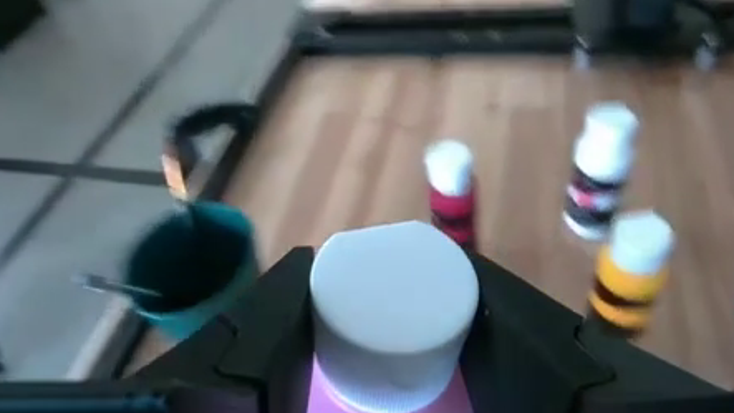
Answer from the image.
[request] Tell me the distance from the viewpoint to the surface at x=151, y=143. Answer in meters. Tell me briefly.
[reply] It's roughly 2.06 m from the lens.
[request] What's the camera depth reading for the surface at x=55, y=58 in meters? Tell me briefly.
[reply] Close to 2.74 m.
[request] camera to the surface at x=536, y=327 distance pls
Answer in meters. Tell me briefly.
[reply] Looks like 0.07 m.
